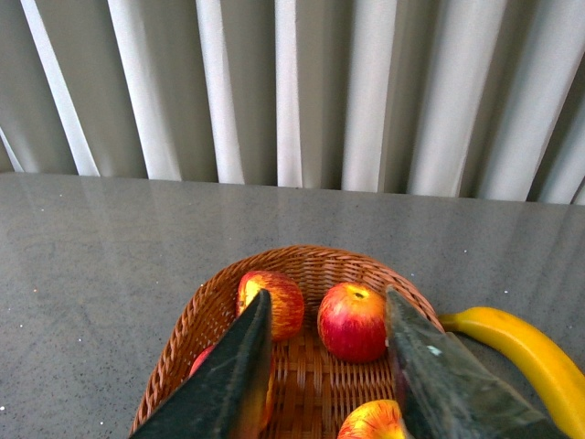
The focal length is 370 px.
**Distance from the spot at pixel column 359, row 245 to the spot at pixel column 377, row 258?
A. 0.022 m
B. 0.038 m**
B.

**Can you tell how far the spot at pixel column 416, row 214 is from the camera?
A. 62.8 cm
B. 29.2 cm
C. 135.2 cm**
A.

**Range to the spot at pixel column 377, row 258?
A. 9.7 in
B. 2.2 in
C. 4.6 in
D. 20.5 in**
D.

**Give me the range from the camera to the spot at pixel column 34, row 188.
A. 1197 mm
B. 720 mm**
B.

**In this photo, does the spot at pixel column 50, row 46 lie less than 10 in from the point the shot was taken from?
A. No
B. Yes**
A.

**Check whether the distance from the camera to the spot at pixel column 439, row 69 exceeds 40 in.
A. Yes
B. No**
B.

